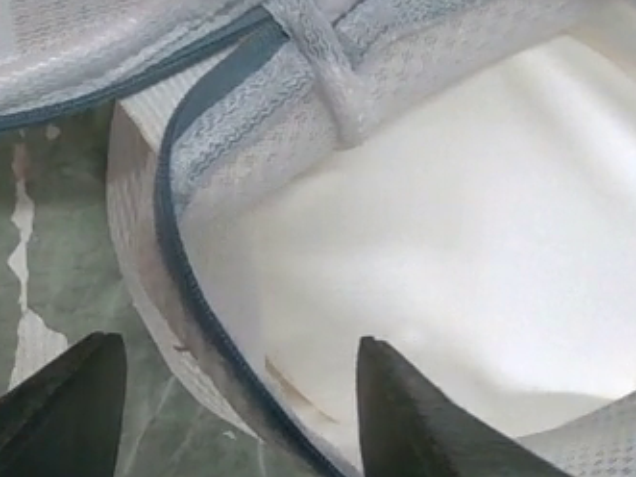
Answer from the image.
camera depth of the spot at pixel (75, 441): 11.1 cm
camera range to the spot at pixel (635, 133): 20.8 cm
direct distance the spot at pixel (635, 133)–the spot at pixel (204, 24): 11.4 cm
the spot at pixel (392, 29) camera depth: 16.2 cm
